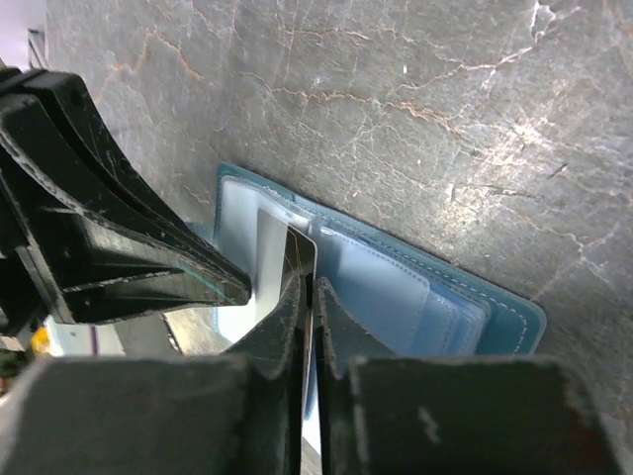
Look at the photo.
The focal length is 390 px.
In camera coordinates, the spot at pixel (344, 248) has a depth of 6 inches.
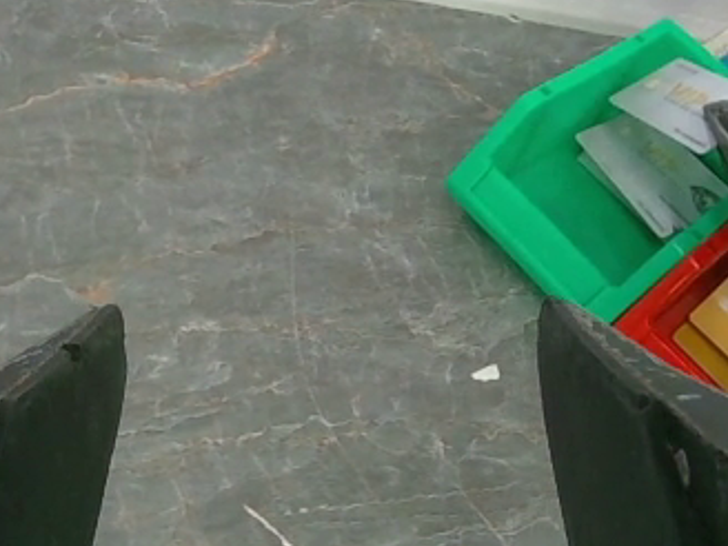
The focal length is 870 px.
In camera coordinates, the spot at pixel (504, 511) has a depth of 17 inches.
